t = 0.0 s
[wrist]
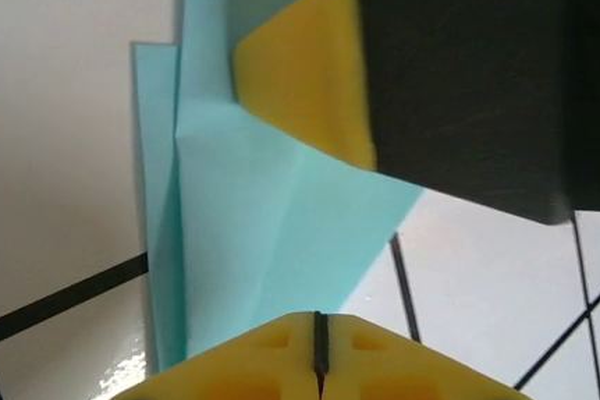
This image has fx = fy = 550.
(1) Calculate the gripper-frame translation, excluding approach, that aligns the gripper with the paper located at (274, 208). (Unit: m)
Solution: Left: 0.011 m and up: 0.001 m.
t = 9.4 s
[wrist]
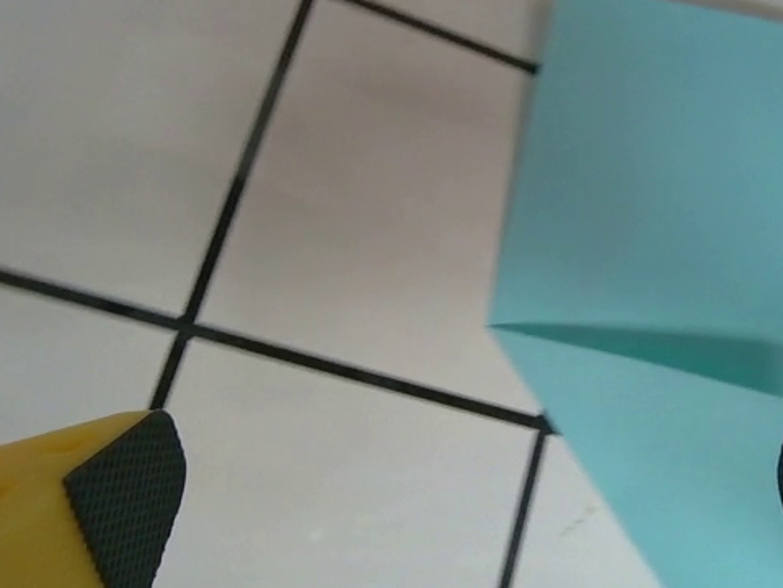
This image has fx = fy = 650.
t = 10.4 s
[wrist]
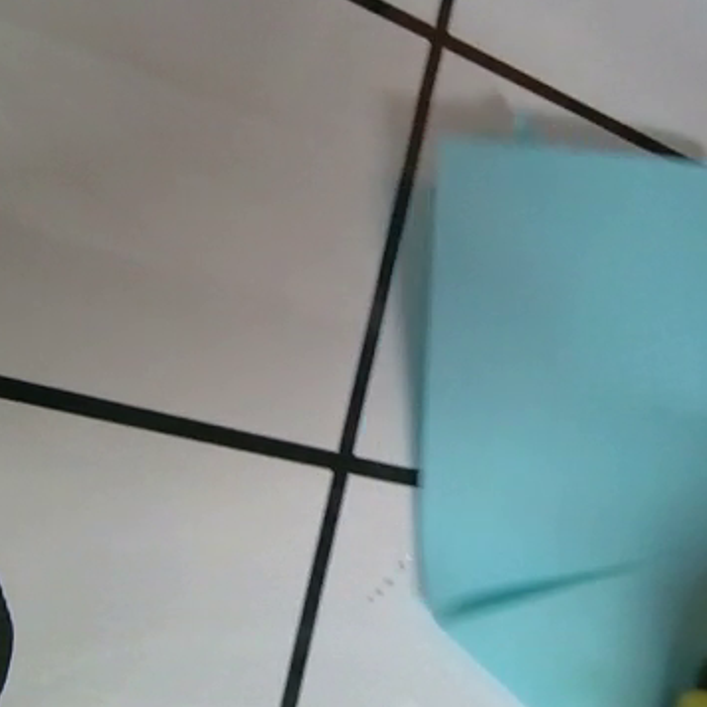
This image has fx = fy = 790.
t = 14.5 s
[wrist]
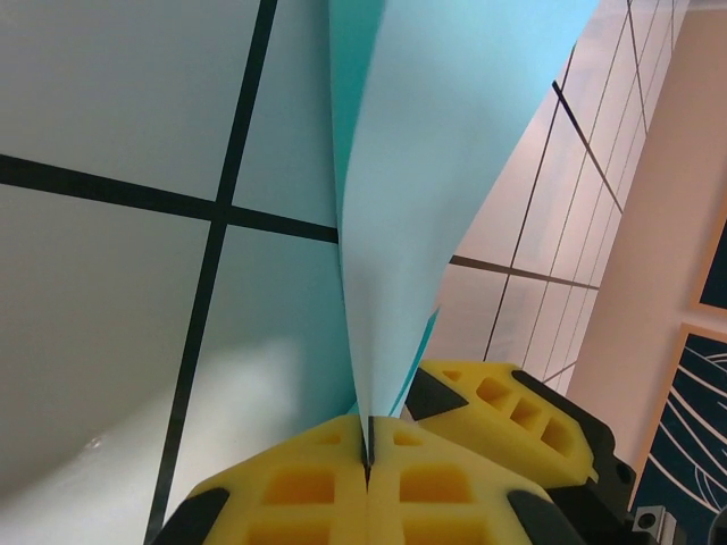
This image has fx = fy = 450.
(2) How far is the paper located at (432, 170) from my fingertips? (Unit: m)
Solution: 0.074 m.
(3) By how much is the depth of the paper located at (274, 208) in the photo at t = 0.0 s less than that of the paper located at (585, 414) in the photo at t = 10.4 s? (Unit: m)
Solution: 0.067 m.
